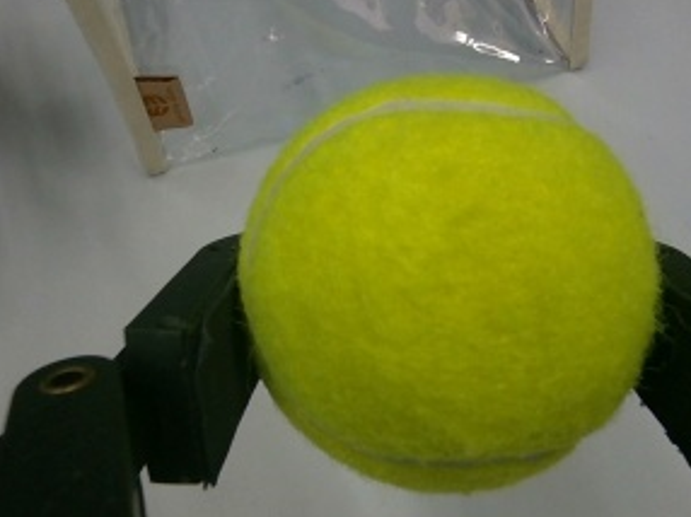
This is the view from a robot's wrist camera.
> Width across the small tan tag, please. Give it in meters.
I'd say 0.017 m.
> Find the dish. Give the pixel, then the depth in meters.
I can't tell, because I don't see any dish.
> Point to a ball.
column 448, row 276
